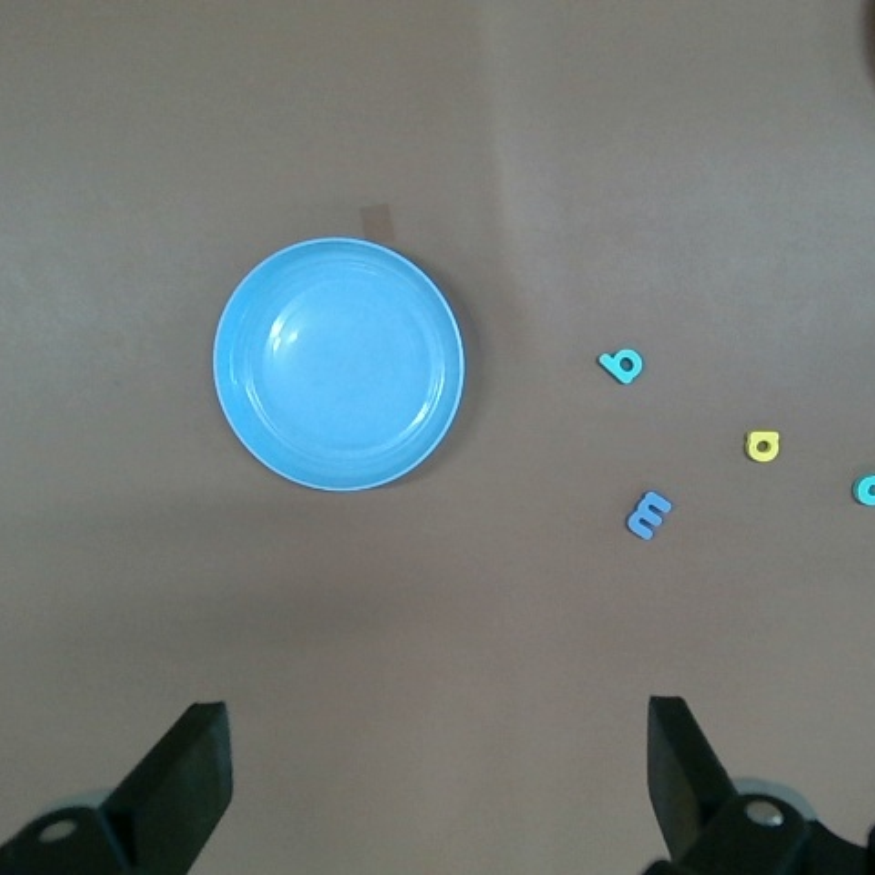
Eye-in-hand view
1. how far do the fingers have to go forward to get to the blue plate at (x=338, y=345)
41.9 centimeters.
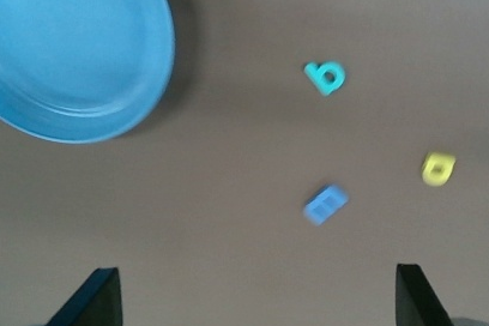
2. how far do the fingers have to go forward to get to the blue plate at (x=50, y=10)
23.9 centimeters.
